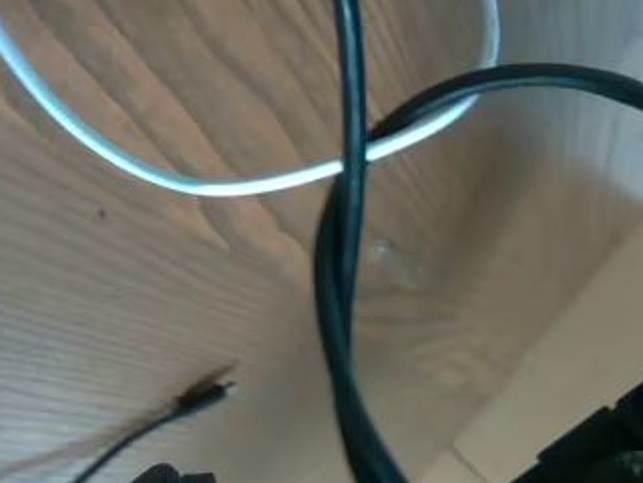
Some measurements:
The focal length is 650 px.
Input: What is the depth value of the spot at <529, 439>? Report lengths in inches. Reply in plain English.
Output: Somewhere near 31.4 inches.
Input: What's the z-distance of the spot at <278, 129> from the camera? Report lengths in inches. Reply in plain English.
Output: 9.9 inches or so.
Input: What's the 3D distance the spot at <119, 314> to the spot at <35, 49>? Report lengths in inches. Reply in plain English.
Output: Best guess: 4.4 inches.
Input: Is the spot at <119, 314> less than 7 inches away from where the picture was taken? Answer yes or no.
Output: no
Input: What's the difference between how far the spot at <103, 457> is and how far the spot at <19, 441> is from the camera? Report lengths in inches. Reply in plain English.
Output: 1.6 inches behind.
Input: Between the spot at <529, 439> and the spot at <103, 457>, what's the distance? Report lengths in inches. Reply in plain English.
Output: I get 24.9 inches.
Input: Estimate depth: the spot at <35, 49>. Report lengths in inches. Reply in plain English.
Output: The camera is 6.9 inches from the spot at <35, 49>.
